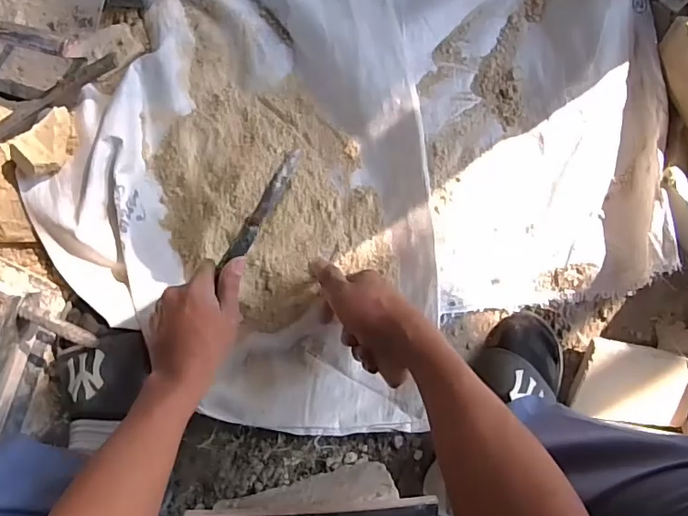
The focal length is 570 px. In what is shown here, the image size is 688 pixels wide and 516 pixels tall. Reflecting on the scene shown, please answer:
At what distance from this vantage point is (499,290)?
650 millimetres

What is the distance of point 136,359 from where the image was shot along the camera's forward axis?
582mm

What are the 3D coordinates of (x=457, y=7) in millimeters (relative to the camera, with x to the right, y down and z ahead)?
(152, -305, 638)

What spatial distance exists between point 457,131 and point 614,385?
369 mm

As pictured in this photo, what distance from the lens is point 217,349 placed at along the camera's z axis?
504 millimetres

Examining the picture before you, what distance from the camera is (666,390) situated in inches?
25.78

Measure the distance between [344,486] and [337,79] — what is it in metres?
0.447

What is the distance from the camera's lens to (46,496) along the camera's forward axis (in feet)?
1.331

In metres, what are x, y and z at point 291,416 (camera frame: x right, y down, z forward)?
(-0.053, 0.169, 0.586)

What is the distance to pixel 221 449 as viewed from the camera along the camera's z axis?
1.993 feet

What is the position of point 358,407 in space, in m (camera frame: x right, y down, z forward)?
(0.018, 0.162, 0.605)

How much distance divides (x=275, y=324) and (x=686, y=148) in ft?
1.912

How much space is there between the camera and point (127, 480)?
1.277 feet

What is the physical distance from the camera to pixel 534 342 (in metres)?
0.631

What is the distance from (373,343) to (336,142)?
242 mm

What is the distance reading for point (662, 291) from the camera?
70.8 centimetres
